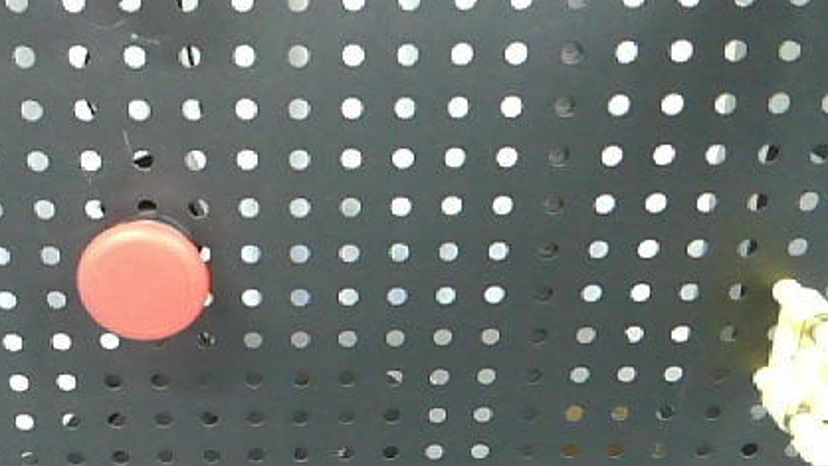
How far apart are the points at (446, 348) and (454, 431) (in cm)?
3.4
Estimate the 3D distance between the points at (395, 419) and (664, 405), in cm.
9.4
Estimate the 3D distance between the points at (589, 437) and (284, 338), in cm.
11.5
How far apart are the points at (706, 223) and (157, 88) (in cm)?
17.5
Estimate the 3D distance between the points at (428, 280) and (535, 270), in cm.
3.4
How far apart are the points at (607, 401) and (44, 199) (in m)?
0.200
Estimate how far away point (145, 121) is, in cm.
29.0
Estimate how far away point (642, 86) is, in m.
0.289
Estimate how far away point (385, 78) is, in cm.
28.5
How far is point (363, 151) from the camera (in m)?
0.294
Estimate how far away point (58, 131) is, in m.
0.290
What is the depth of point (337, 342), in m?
0.324
